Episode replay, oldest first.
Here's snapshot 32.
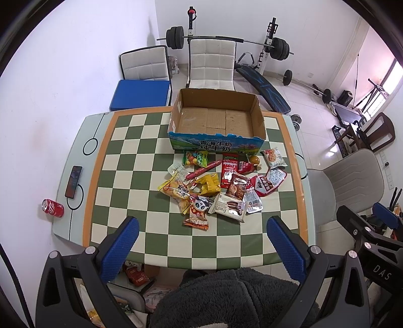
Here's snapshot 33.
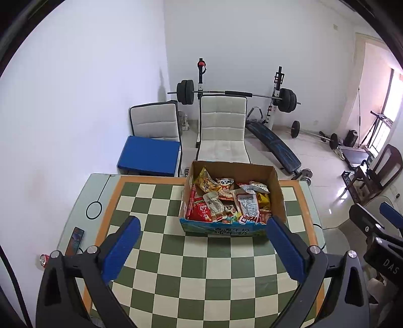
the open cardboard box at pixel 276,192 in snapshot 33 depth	0.538 m
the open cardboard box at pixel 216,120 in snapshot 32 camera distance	0.662 m
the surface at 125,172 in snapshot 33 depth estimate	1.131 m
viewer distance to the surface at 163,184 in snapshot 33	0.683 m
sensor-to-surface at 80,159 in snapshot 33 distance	0.636 m
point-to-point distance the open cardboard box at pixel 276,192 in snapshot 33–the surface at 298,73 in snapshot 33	2.124 m
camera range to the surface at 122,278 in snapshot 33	0.387 m
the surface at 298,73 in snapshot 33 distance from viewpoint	1.600 m
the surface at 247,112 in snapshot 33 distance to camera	2.119 m
